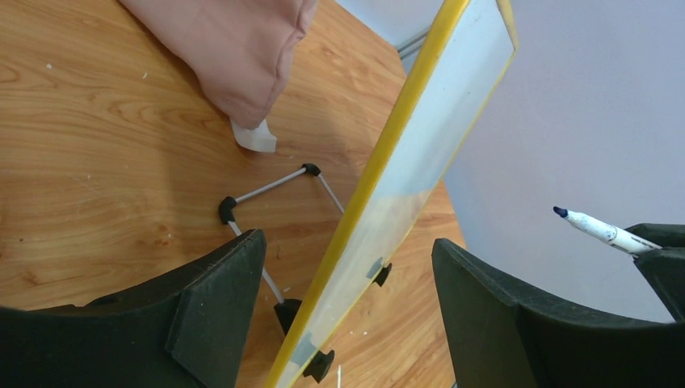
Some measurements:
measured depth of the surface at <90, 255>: 0.208 m
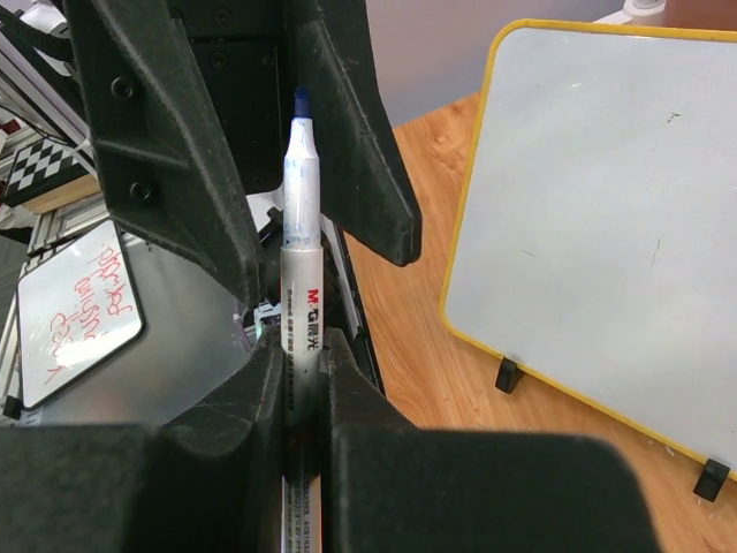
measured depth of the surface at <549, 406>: 0.458 m
